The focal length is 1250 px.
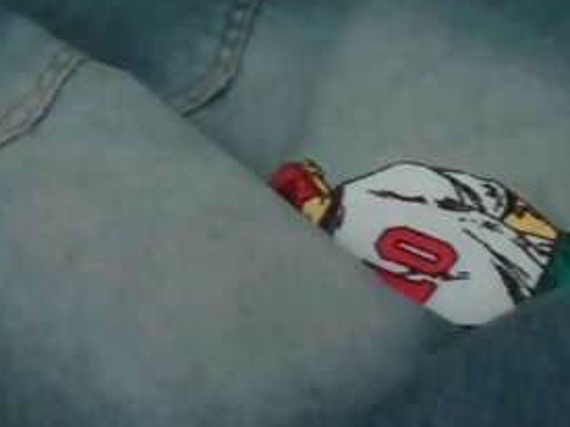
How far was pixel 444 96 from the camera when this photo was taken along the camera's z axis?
1.082 ft

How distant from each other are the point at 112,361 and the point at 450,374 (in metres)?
0.08

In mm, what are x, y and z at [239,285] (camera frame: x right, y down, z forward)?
(-10, 16, 278)

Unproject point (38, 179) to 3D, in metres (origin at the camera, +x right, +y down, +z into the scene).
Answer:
(-0.060, -0.009, 0.309)

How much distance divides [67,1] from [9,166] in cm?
11.0

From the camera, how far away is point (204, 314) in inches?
10.87

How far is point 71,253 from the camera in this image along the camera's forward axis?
29.6cm

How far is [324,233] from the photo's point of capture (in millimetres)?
293

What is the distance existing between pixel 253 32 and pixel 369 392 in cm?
14.9

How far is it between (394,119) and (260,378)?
0.10 m

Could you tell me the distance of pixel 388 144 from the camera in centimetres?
32.5

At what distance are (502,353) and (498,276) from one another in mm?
57

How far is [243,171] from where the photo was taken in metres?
0.30

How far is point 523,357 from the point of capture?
231 millimetres

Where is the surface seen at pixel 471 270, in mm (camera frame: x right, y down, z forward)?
(43, 13, 292)

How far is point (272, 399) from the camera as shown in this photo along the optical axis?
258 mm

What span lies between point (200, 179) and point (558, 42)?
10.4cm

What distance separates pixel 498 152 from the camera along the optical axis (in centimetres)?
31.2
